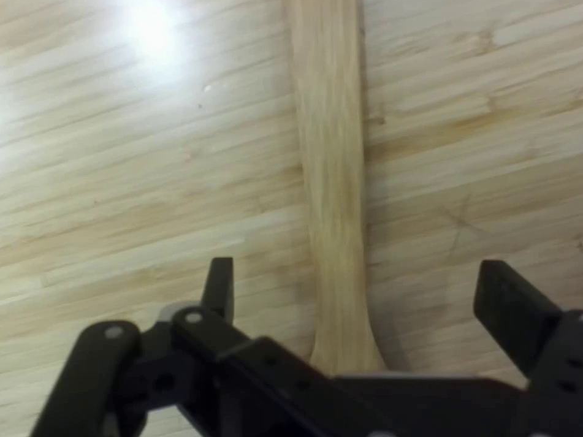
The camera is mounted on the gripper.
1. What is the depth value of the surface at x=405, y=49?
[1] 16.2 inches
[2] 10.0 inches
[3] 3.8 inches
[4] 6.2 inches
[4]
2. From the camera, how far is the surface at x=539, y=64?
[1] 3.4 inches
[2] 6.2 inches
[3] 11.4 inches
[2]
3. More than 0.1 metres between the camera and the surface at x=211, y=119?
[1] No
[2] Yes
[2]
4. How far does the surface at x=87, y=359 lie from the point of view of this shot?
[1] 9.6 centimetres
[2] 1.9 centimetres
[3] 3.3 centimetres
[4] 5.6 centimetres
[1]
